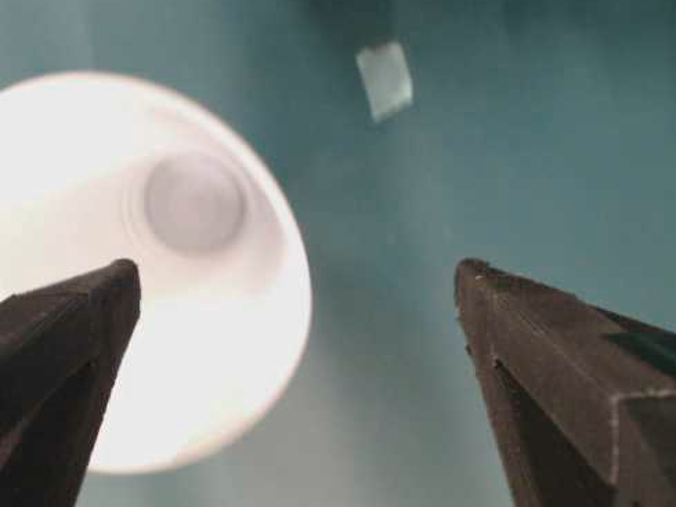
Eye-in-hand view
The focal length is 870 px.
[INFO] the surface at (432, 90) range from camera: 23.2 cm.
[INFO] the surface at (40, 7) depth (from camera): 23.5 cm.
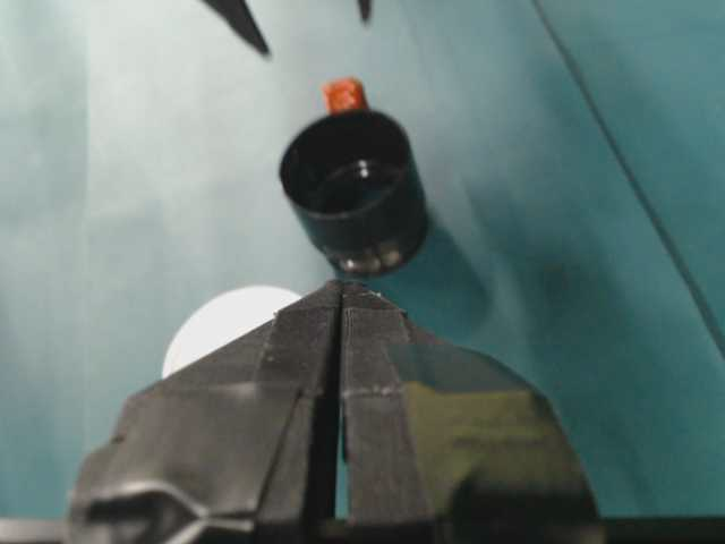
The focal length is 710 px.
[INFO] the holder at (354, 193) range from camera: 42.4 cm.
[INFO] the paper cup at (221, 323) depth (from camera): 33.9 cm.
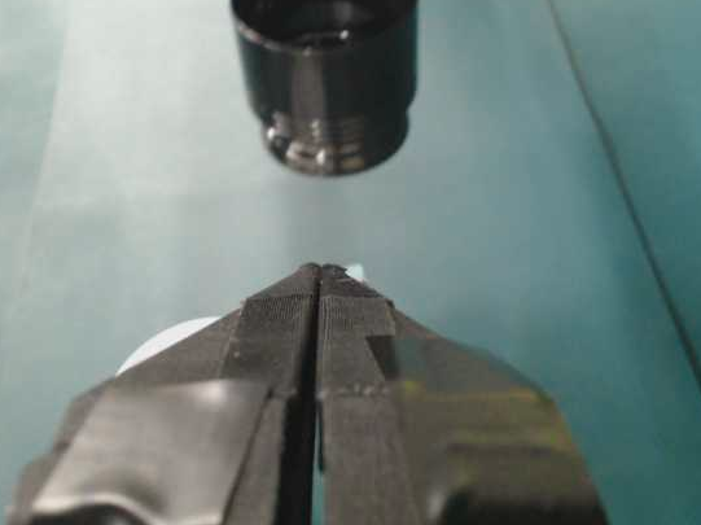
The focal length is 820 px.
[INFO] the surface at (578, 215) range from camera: 43.7 cm.
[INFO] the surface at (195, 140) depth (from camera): 50.9 cm.
